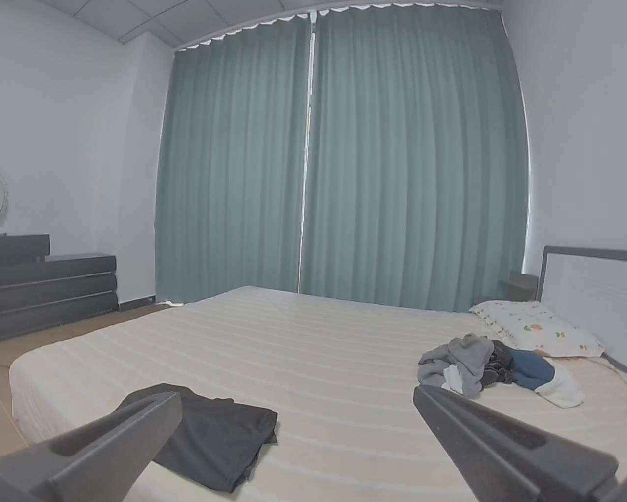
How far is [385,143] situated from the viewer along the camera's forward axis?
5.858 ft

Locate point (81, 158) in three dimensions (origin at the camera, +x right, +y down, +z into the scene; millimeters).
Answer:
(-2200, -937, 1809)

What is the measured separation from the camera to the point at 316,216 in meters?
1.955

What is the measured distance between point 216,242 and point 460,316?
200.0 cm

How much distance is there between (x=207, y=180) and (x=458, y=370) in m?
2.349

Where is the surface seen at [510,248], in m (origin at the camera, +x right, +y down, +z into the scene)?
(1.437, -0.038, 1.621)

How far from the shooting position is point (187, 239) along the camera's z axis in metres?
2.340

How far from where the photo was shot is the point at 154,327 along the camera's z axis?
856mm

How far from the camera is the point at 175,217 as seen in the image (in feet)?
7.768

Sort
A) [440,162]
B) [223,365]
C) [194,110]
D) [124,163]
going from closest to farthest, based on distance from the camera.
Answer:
[223,365] < [440,162] < [124,163] < [194,110]

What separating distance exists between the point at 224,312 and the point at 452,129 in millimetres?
1922

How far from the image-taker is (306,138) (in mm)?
1944

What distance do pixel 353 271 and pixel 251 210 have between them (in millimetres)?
983

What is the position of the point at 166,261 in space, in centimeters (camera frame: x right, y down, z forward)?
(-154.1, 9.7, 243.9)

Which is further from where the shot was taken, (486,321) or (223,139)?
(223,139)

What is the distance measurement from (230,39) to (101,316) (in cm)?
300.6

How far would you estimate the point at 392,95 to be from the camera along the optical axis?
1.750 meters

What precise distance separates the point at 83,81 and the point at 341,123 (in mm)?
2523

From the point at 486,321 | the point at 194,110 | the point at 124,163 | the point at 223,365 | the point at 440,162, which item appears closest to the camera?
the point at 223,365

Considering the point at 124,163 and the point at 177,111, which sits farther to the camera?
the point at 177,111

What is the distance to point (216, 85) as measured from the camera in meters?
2.176

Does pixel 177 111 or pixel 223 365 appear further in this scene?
pixel 177 111

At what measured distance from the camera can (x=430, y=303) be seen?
5.814ft
